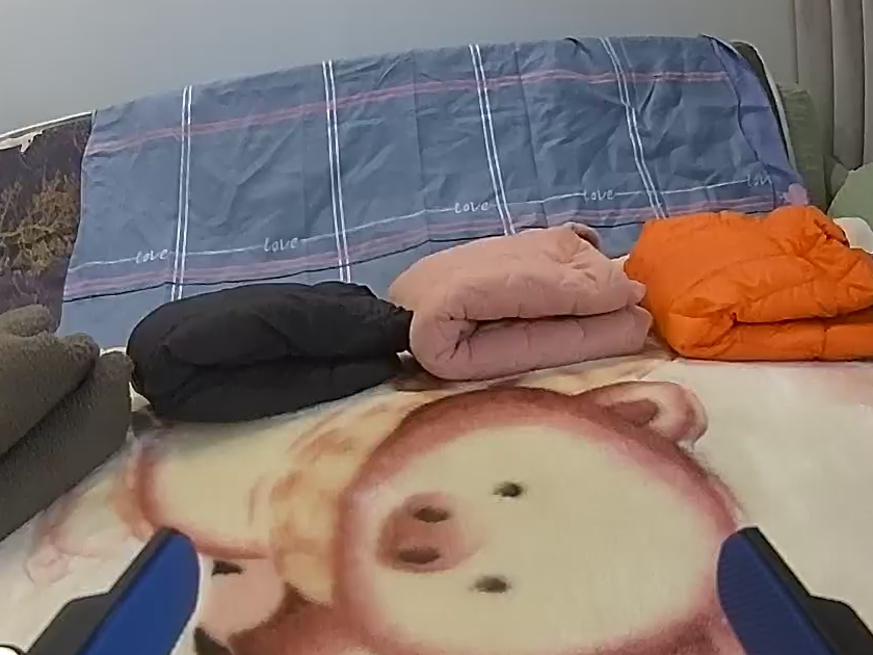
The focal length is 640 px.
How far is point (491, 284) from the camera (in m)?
0.57
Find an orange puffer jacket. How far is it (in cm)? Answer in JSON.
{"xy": [762, 296], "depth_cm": 52.6}
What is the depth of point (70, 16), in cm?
120.1
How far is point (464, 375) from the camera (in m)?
0.56
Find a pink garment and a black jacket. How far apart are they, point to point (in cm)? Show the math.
Pink garment: pixel (523, 302), depth ~ 57.1 cm
Black jacket: pixel (268, 345), depth ~ 52.4 cm
Difference across the image ~ 22.2 cm
Depth difference = 57.1 - 52.4 = 4.7 cm
Distance = sqrt(difference across the image**2 + depth difference**2) = sqrt(22.2**2 + 4.7**2) = 22.7 cm
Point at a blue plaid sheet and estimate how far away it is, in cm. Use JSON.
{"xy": [434, 156], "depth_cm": 121.5}
